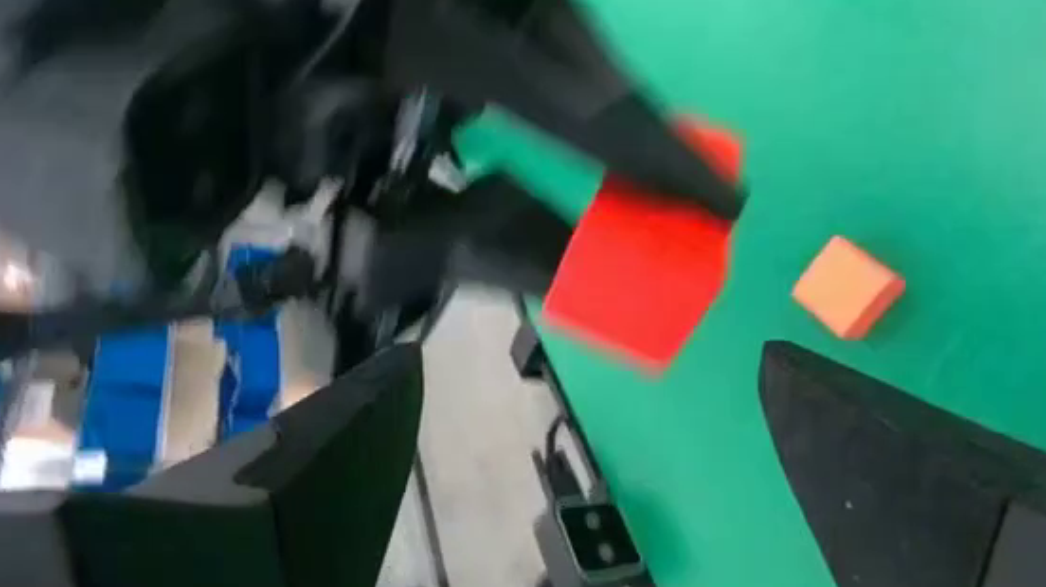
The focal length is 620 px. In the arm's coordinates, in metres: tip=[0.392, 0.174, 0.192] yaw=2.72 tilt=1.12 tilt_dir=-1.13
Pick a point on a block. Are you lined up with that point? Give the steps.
Block: at (849, 286)
Spot straight below the gripper: (1035, 397)
Gap right in the picture ≈ -0.049 m
Gap up in the picture ≈ 0.045 m
Picture right, in the arm's axes = (cos(yaw), sin(yaw)) = (cos(2.72), sin(2.72)) = (-0.912, 0.409)
Picture up, in the arm's axes = (-sin(yaw), cos(yaw)) = (-0.409, -0.912)
Move = gap right · picture right + gap up · picture up = -0.049 · (-0.912, 0.409) + 0.045 · (-0.409, -0.912) = (0.026, -0.061) m
Target = tip + move = (0.392, 0.174) + (0.026, -0.061) = (0.418, 0.113) m
Distance to move = √(0.026² + (-0.061)²) = 0.066 m
Lined up (within 0.02 m)? 0.066 ≥ 0.02, so no
